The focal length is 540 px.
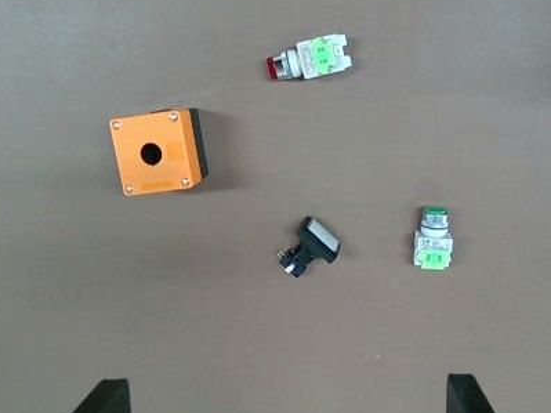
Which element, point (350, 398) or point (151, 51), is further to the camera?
point (350, 398)

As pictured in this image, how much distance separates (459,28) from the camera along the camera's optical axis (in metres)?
0.525

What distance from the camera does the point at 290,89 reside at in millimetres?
563

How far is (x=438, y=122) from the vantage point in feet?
1.807

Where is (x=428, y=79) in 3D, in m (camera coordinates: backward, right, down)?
(-0.542, 0.160, -0.133)

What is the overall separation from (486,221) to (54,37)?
1.659 ft

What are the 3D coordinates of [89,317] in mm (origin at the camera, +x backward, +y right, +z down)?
(-658, -218, 130)

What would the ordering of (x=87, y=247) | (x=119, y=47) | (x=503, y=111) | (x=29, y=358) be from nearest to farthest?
(x=503, y=111) < (x=119, y=47) < (x=87, y=247) < (x=29, y=358)

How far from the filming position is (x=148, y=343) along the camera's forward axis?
2.155 ft

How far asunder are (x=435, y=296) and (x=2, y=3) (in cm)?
56.6

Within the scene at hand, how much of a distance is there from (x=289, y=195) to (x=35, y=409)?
0.421m

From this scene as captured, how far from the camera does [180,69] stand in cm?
57.4

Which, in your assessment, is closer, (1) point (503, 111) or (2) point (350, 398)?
(1) point (503, 111)

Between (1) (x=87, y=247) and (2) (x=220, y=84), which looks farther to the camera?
(1) (x=87, y=247)

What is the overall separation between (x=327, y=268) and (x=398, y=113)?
0.189 m

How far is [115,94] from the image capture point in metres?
0.589

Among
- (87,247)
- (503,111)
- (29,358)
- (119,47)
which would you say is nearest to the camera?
(503,111)

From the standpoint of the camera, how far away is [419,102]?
1.801 feet

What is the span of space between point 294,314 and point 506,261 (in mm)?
246

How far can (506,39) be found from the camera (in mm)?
522

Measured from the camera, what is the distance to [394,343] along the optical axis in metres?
0.618

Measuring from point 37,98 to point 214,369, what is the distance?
36.7cm

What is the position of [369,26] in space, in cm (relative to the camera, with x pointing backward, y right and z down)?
(-53.7, 9.7, -18.5)
